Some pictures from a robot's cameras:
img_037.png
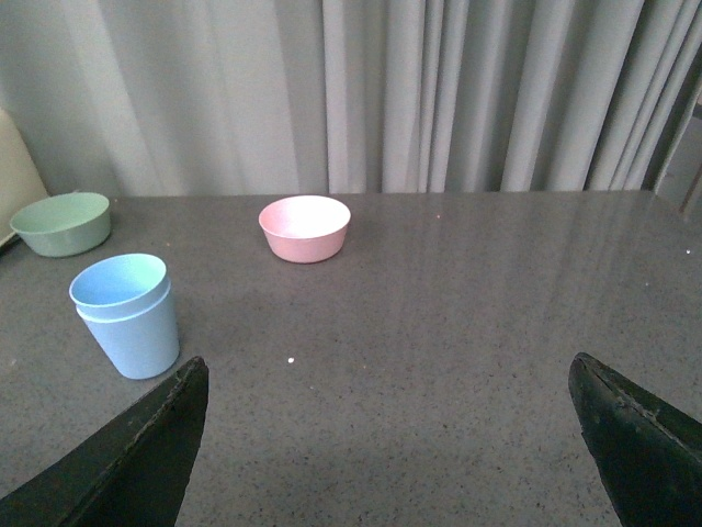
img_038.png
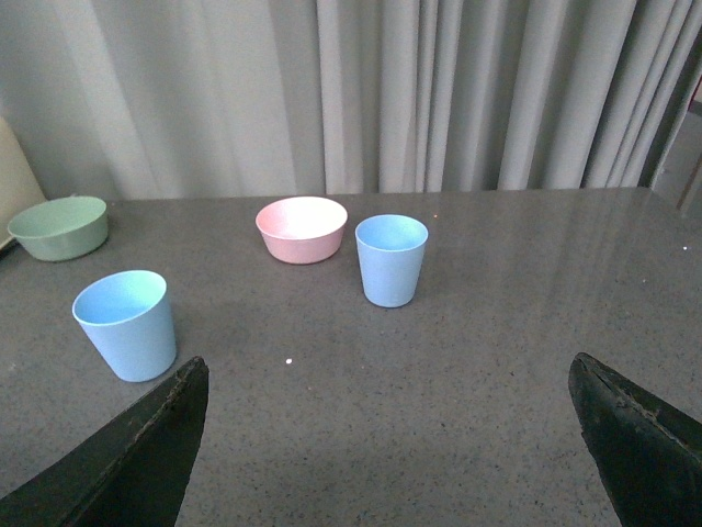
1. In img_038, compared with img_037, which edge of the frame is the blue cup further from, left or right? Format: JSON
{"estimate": "left"}
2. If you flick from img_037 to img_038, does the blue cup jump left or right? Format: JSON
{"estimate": "right"}
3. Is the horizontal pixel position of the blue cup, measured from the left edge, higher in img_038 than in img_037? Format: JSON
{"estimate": "yes"}
